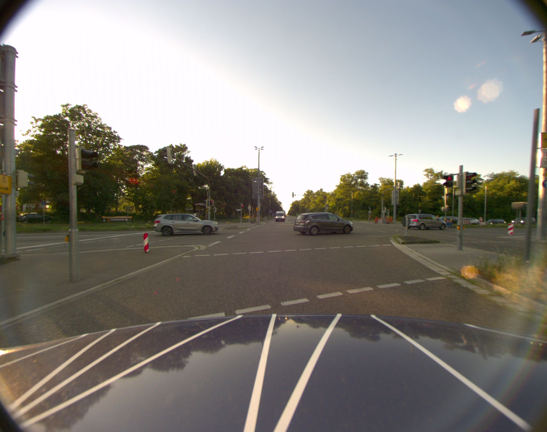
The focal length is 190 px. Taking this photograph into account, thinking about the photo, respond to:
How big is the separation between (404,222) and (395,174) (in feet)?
113

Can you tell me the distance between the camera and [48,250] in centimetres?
913

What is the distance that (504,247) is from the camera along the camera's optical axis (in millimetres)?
9701

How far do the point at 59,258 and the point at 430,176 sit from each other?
3794 inches

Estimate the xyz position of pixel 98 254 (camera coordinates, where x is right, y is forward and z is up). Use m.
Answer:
(-7.81, 8.54, -1.59)

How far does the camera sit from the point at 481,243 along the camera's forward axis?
10.8 meters

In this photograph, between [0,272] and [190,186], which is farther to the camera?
[190,186]

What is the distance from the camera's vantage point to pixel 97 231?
650 inches

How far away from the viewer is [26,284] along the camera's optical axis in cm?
464

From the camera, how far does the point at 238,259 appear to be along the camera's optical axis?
7.24 metres

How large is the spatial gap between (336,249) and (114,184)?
38.2 metres

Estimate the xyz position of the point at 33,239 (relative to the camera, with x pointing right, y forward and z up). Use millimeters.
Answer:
(-15628, 12452, -1417)

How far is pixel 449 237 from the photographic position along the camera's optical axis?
13680 millimetres

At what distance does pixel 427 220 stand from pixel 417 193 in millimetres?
53806

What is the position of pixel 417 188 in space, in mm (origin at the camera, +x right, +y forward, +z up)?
(47106, 63389, 9900)

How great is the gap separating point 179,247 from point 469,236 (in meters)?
20.3

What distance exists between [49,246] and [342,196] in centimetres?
7772

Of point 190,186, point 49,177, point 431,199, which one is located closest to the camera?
point 49,177

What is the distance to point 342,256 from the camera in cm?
735

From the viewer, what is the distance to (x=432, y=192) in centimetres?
6181

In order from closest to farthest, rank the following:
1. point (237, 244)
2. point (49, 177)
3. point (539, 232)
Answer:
point (237, 244) → point (539, 232) → point (49, 177)

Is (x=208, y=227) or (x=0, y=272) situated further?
(x=208, y=227)

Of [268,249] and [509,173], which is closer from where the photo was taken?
[268,249]
